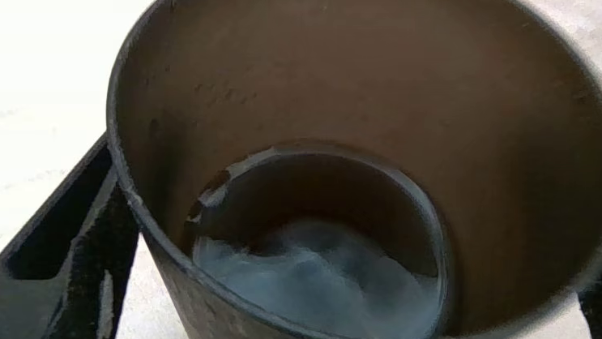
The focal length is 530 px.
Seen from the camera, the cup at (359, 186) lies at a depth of 0.127 m.
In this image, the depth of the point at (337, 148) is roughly 0.125 m.
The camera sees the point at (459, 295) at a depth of 0.108 m.
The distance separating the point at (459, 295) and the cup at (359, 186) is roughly 0.034 m.
